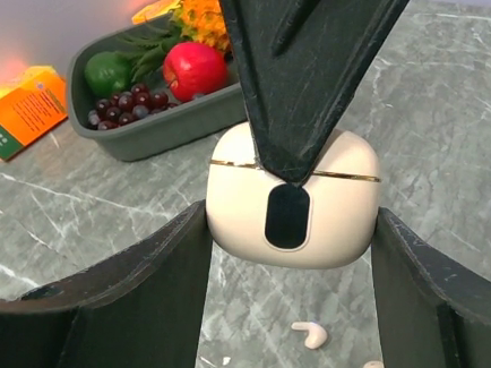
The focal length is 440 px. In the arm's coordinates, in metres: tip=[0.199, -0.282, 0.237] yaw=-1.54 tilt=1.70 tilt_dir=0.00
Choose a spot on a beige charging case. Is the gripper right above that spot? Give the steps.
Beige charging case: at (292, 196)
Where the gripper would land: (295, 216)
Error right in the image ≈ 0.003 m
Error up in the image ≈ -0.010 m (measured in the arm's xy plane; from this camera angle, the point appears above the landing spot)
Image right, in the arm's axes = (cos(yaw), sin(yaw)) = (cos(-1.54), sin(-1.54)) = (0.031, -1.000)
Image up, in the arm's axes = (-sin(yaw), cos(yaw)) = (1.000, 0.031)
Move = error right × image right + error up × image up = 0.003 × (0.031, -1.000) + (-0.010) × (1.000, 0.031) = (-0.010, -0.003) m
Target = tip + move = (0.199, -0.282) + (-0.010, -0.003) = (0.189, -0.285) m
Length of the move = √((-0.010)² + (-0.003)²) = 0.010 m
Lined up (within 0.02 m)? 0.010 < 0.02, so yes
